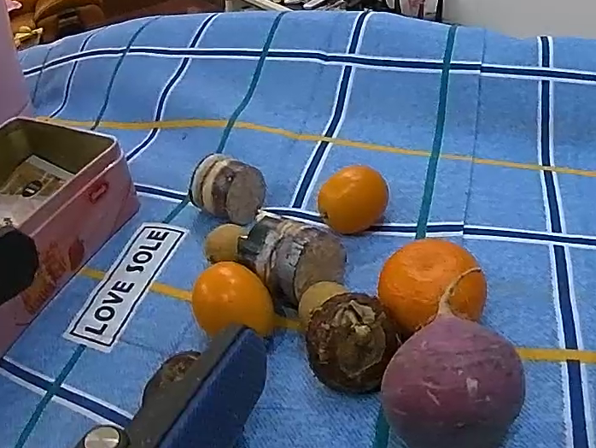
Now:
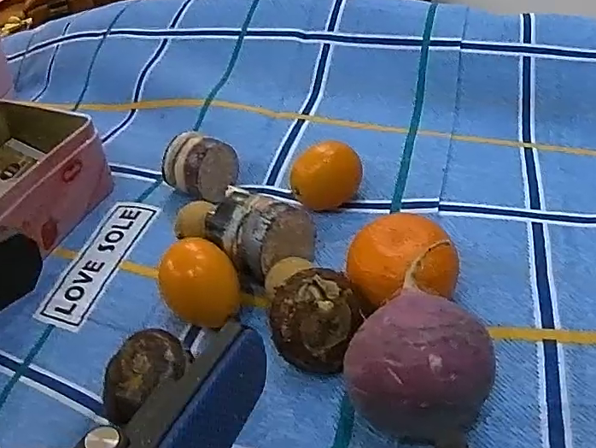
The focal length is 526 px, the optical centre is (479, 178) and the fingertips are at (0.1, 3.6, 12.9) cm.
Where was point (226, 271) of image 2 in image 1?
[260, 294]
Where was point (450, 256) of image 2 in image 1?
[479, 282]
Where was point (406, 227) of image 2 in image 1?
[435, 253]
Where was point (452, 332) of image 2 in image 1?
[487, 356]
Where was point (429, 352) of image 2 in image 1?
[466, 375]
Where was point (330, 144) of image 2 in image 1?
[356, 169]
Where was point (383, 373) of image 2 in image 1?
[422, 395]
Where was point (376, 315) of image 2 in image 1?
[413, 339]
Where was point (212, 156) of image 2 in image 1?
[240, 180]
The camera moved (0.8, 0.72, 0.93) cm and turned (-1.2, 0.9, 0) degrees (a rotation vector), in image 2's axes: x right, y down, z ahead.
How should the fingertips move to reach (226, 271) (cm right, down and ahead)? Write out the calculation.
Same point in image 1: (260, 294)
Lens distortion: too large to triangulate
Depth ≈ 19.8 cm
Right of the camera ≈ -10.5 cm
Down from the camera ≈ 3.9 cm
From the fingertips = (right, down, depth) − fingertips = (-10.5, 3.9, 19.8) − (0.1, 3.6, 12.9) = (-10.6, 0.3, 6.9) cm
Would closing now pinch that exact spot? no
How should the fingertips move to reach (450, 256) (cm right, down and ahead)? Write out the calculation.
Same point in image 1: (479, 282)
Lens distortion: small
Corrected for the turn = (479, 282) rotated by (1.2, -0.9, 0) degrees = (471, 271)
Parallax in x = 471 − 450 = 21 px
Pixels from centre = 471 − 479 = -8 px
Depth = (focal length × move right − pixels from centre × move ahead) ÷ parallax = (526 × 0.8 − (-8) × 0.93) ÷ 21 = (420.8 − (-7.44)) ÷ 21 = 428.24 ÷ 21 = 20.4 cm
Right of the camera = (x − centre x) × depth ÷ focal length = (450 − 479) × 20.4 ÷ 526 = -1.1 cm
Down from the camera = (y − centre y) × depth ÷ focal length = (256 − 178) × 20.4 ÷ 526 = 3.0 cm
From the fingertips = (right, down, depth) − fingertips = (-1.1, 3.0, 20.4) − (0.1, 3.6, 12.9) = (-1.2, -0.6, 7.5) cm
Would closing now pinch that exact spot? no
